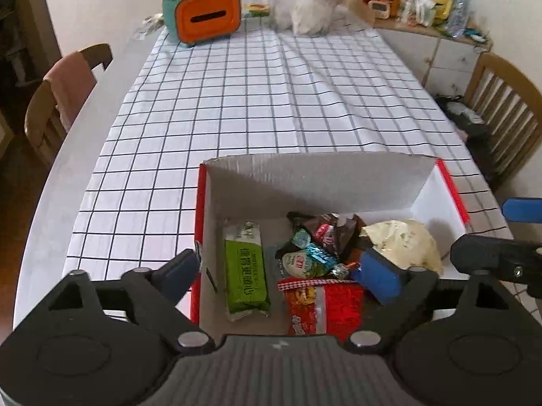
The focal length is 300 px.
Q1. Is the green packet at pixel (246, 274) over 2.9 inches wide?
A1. no

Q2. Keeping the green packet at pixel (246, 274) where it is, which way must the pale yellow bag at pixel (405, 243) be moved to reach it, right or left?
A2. left

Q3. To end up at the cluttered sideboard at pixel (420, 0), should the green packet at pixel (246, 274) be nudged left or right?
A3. right

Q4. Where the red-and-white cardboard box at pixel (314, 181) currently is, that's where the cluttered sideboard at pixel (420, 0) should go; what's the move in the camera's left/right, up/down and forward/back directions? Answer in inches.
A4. left 18.5 inches, then down 25.9 inches, then back 19.2 inches

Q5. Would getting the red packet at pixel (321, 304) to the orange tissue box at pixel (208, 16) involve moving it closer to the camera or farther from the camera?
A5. farther

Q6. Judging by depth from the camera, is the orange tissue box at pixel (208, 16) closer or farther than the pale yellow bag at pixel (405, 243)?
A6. farther

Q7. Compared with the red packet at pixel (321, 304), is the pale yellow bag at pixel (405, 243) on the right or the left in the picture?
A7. right

